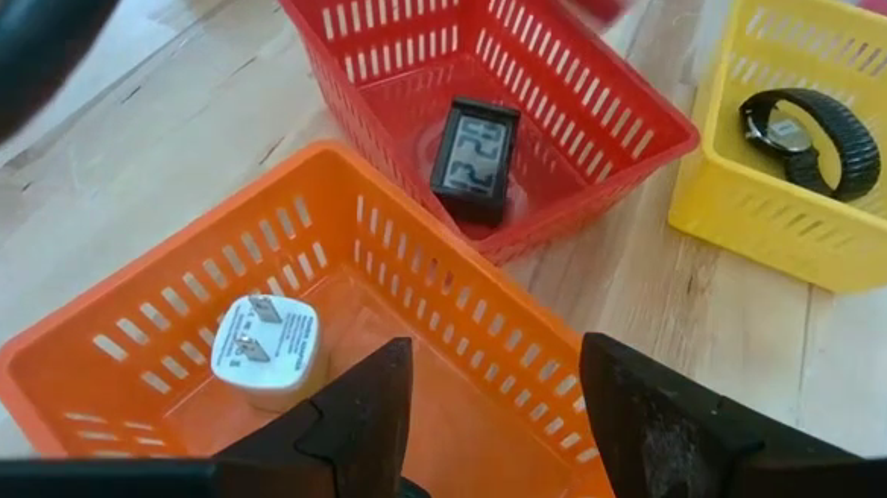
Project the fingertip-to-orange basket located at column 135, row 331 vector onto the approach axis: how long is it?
Roughly 33 mm.
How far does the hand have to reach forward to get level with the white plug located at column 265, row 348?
Roughly 39 mm.
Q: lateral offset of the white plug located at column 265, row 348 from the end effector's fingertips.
Left 70 mm.
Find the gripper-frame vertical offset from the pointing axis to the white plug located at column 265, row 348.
Down 20 mm.
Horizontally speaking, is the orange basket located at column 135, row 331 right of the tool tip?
Nope.
